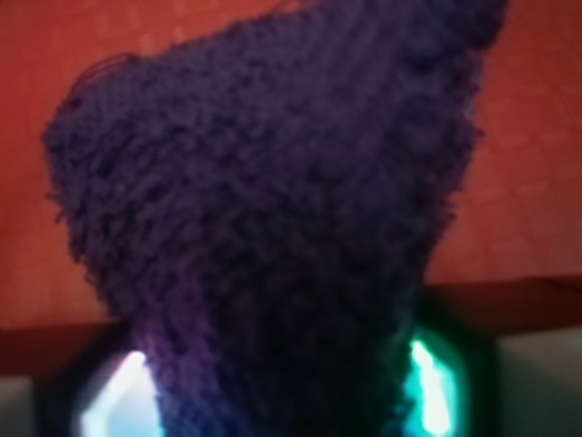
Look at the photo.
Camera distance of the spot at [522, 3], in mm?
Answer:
approx. 80 millimeters
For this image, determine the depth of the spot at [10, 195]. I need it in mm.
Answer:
approx. 70 millimeters
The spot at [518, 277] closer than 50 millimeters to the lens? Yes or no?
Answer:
no
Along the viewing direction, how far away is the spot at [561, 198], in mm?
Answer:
approx. 74 millimeters
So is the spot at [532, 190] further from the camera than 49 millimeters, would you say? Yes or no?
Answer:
yes
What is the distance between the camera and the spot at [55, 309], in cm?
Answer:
approx. 6.7 centimeters
